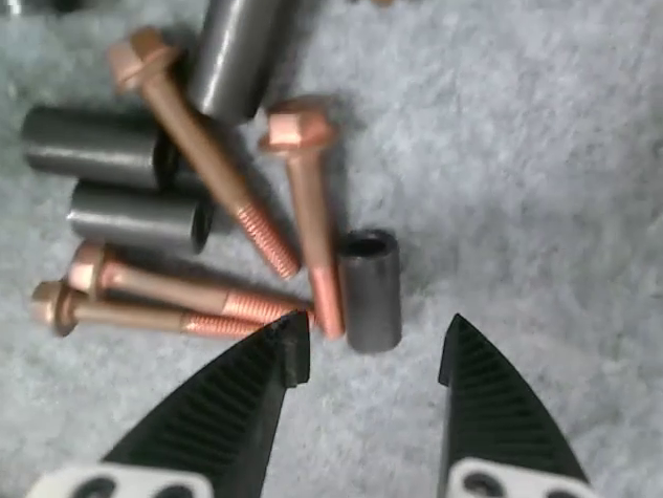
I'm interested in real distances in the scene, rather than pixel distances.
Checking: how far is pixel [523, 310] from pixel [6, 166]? About 16.4cm, straight-line.
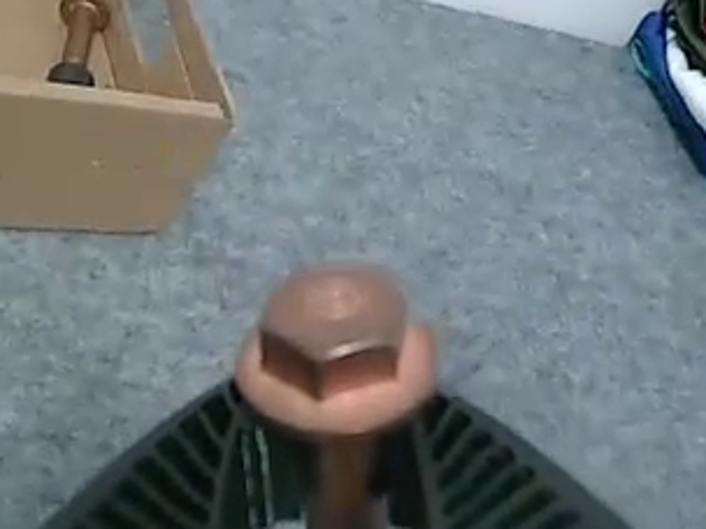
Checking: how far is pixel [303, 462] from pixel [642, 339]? About 42.4cm, straight-line.
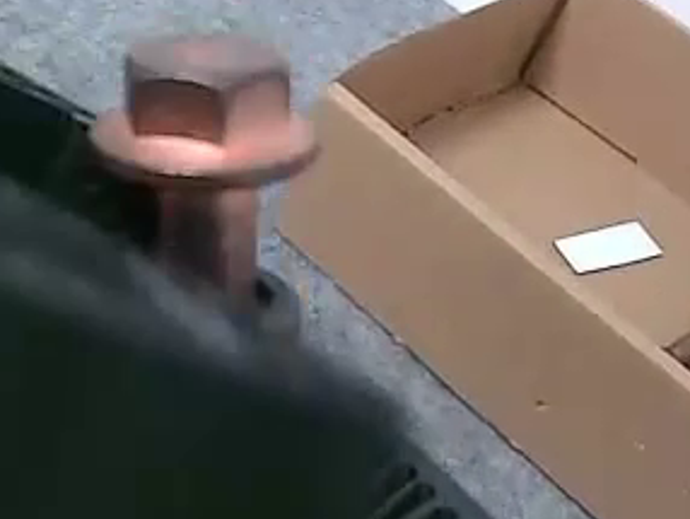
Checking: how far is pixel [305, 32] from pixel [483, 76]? About 8.3cm, straight-line.
